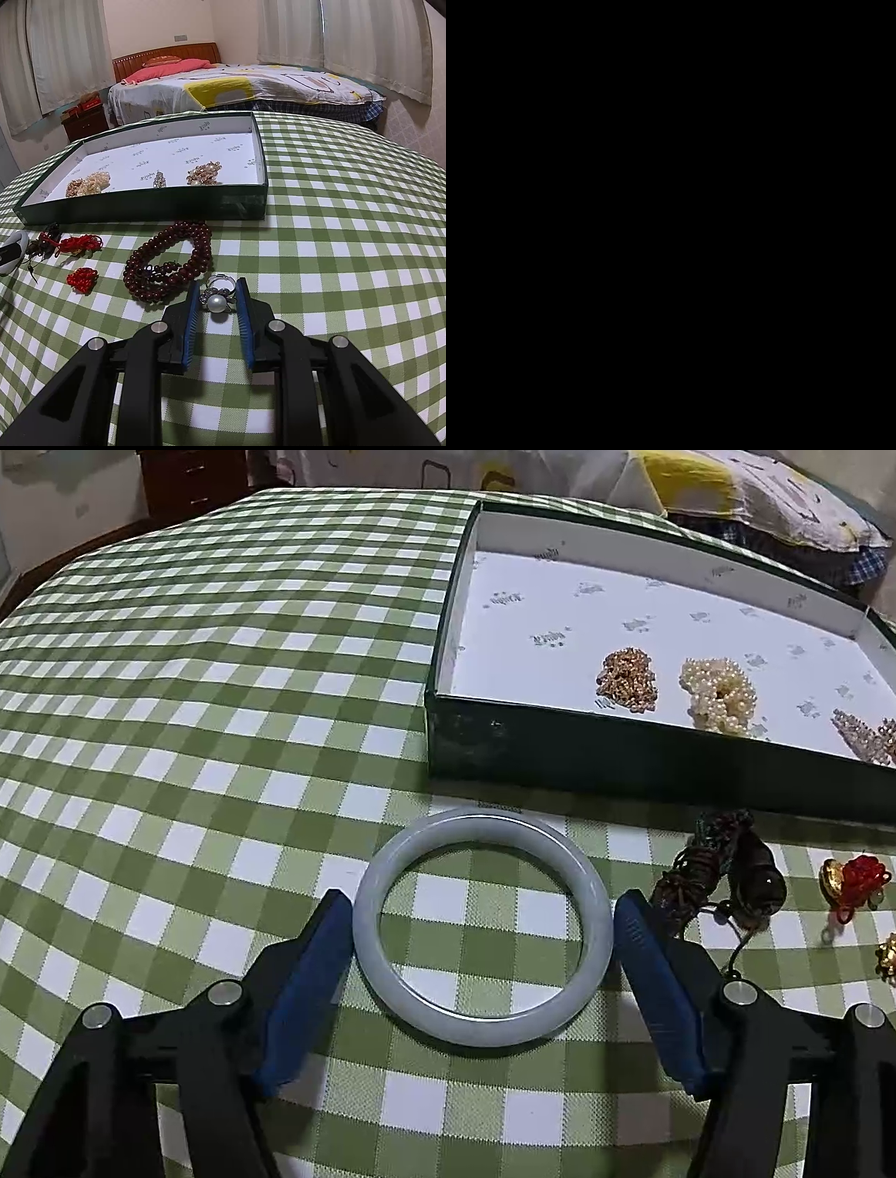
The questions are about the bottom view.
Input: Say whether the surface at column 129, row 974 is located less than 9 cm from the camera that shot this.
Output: No
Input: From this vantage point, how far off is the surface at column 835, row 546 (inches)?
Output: About 28.4 in.
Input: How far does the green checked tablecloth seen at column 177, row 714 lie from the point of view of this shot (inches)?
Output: I'd say 6.8 in.
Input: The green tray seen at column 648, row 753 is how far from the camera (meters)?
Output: I'd estimate 0.136 m.
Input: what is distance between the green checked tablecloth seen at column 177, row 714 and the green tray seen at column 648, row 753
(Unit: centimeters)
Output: Around 18.0 cm, point to point.
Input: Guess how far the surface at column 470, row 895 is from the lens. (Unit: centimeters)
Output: It's 13.3 cm away.
